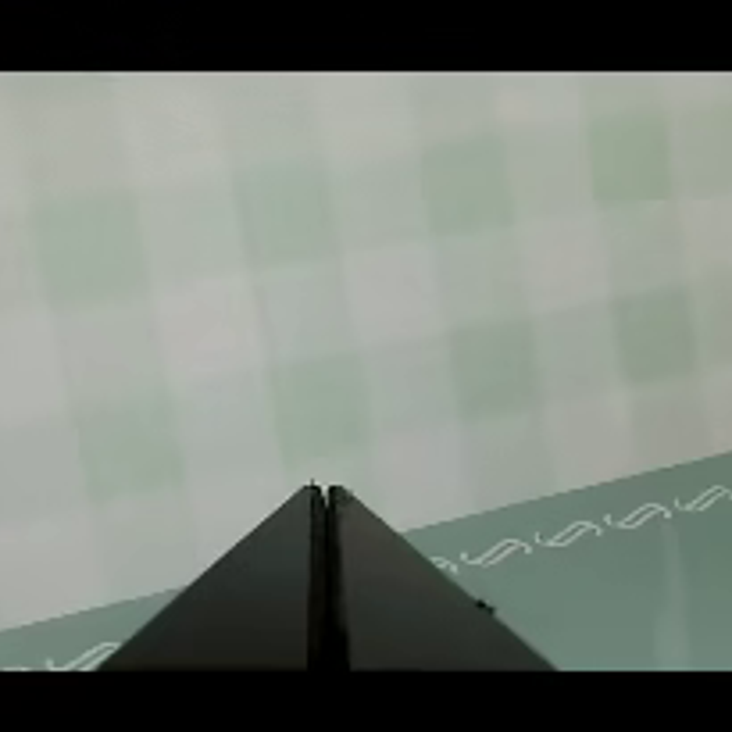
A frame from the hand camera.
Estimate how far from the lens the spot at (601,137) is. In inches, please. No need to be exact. About 15 in.
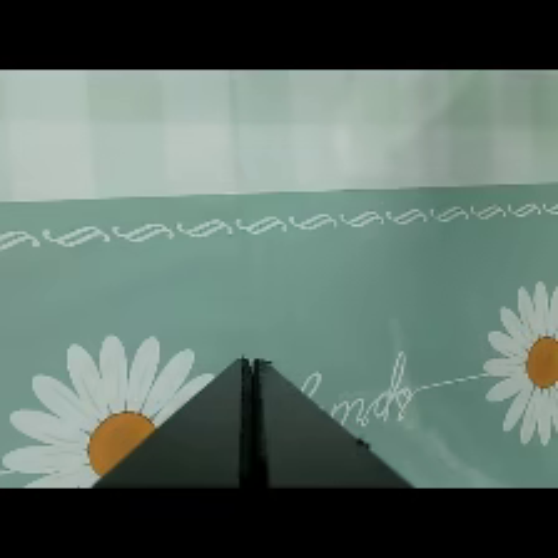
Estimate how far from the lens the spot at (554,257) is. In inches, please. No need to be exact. About 17 in.
